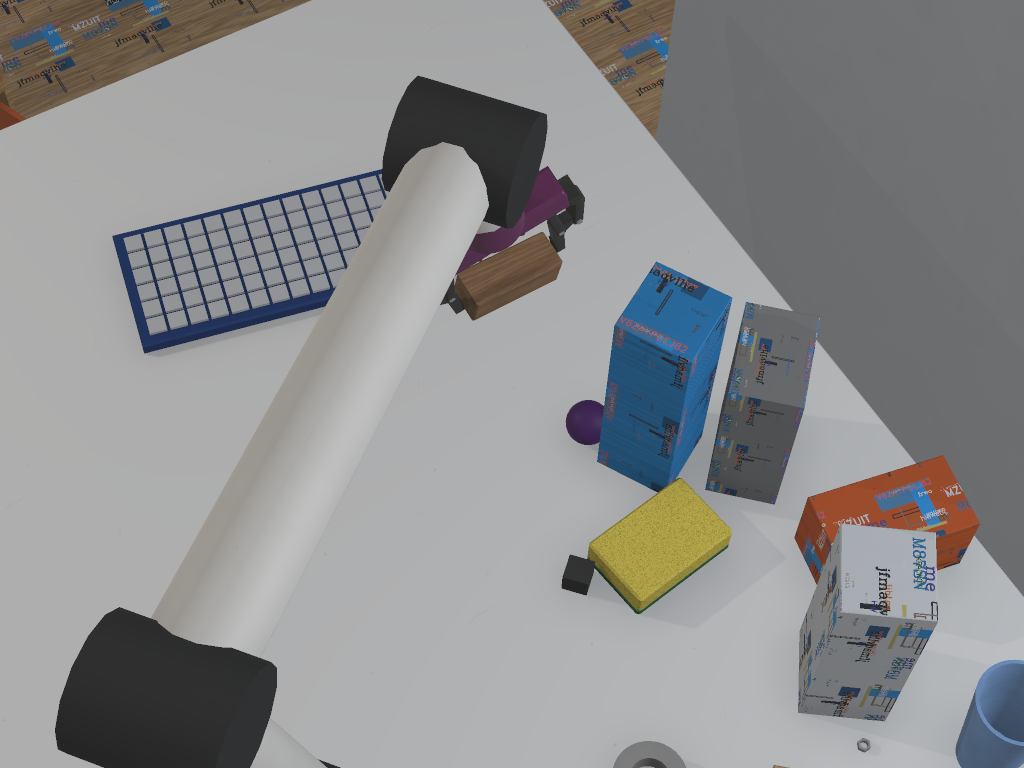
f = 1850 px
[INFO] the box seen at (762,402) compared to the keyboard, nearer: the box
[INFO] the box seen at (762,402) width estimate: 0.06 metres
